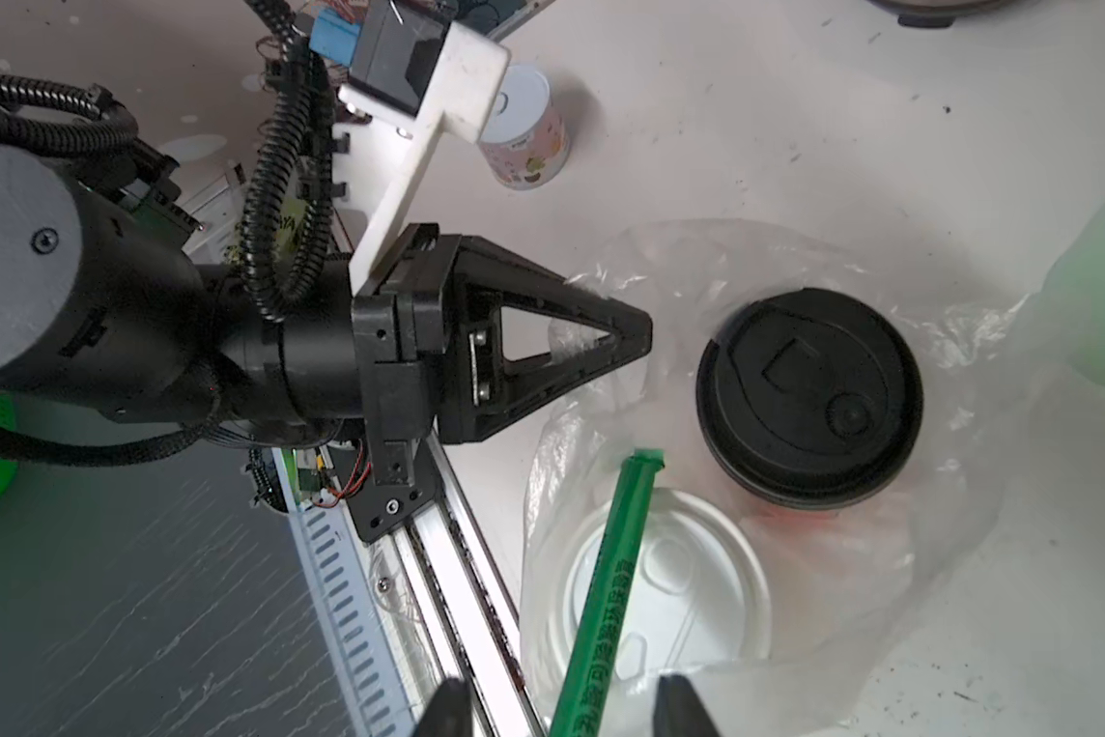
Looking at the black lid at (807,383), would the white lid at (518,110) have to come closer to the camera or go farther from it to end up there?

Closer.

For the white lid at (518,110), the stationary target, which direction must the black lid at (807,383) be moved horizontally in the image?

Left.

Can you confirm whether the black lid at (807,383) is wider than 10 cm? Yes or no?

No.

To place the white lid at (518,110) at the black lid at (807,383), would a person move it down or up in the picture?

Down.

